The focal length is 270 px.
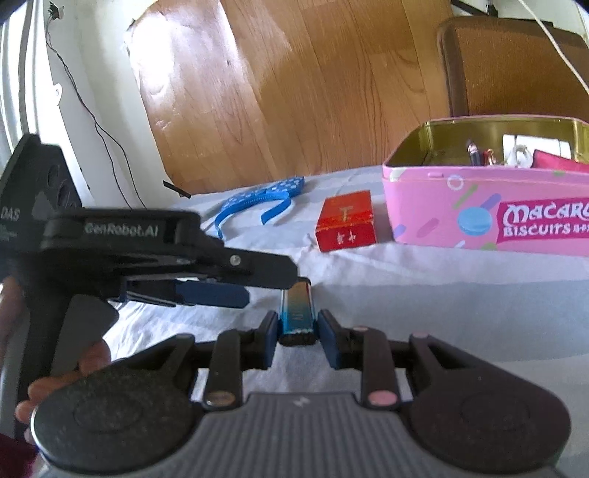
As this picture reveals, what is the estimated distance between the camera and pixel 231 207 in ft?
1.49

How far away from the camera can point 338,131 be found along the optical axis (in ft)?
1.61

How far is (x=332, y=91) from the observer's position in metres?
0.44

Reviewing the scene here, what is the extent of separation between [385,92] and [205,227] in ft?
1.31

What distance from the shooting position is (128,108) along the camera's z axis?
59.7cm

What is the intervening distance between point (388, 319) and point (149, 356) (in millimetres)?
140

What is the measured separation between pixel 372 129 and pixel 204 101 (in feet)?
1.21

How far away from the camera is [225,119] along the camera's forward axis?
1.750 ft

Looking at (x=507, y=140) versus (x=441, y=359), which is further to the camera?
(x=507, y=140)

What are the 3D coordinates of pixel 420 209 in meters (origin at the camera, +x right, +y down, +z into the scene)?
(0.096, -0.036, 0.204)

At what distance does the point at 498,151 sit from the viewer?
357 mm

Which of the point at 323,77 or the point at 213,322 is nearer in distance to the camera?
the point at 213,322

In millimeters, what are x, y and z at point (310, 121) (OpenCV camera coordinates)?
(17, -256, 491)

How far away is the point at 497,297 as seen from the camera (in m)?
0.14

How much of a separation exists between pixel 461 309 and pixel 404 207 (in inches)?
3.87

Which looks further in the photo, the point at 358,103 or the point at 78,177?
the point at 78,177

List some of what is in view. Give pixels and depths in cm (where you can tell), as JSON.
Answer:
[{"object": "pink tin", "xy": [479, 221], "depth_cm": 18.0}, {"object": "wooden floor", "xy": [295, 92], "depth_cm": 45.8}, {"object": "red box", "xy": [346, 221], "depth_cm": 25.4}, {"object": "lighter", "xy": [296, 313]}]

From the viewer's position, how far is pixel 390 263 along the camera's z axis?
21.5 centimetres
